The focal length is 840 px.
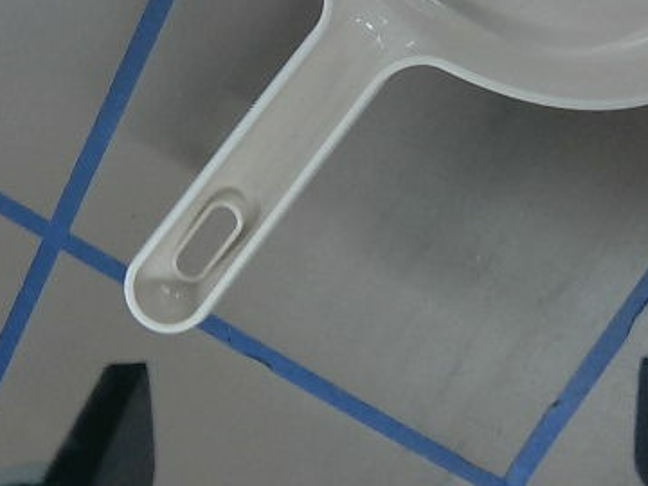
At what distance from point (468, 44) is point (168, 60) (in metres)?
0.126

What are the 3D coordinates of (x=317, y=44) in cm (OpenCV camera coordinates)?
(-0.2, -6.7, 28.0)

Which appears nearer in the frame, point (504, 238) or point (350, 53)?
point (350, 53)

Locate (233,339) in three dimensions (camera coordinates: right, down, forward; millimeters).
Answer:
(-42, 44, 392)

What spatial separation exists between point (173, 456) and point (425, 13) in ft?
0.793

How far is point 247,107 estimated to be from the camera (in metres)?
0.354

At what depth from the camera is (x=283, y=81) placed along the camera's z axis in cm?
27.6

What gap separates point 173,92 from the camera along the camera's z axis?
357mm

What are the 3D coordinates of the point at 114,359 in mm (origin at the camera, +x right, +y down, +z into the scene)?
(-99, 54, 405)

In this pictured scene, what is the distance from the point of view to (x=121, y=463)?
12.5cm

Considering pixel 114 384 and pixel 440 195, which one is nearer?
pixel 114 384

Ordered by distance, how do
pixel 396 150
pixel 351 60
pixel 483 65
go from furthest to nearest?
pixel 396 150 > pixel 483 65 > pixel 351 60

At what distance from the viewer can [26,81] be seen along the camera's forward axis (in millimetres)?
366

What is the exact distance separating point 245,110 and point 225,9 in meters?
0.043

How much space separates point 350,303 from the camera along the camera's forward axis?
37.7cm

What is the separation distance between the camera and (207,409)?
1.333 ft

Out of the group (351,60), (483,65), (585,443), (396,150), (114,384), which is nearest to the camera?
(114,384)

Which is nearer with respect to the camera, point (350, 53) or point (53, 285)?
point (350, 53)

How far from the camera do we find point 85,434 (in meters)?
0.121

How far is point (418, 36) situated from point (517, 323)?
137mm

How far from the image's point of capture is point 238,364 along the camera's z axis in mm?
396

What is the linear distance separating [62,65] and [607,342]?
0.264m

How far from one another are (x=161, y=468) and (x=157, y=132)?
16.7 cm
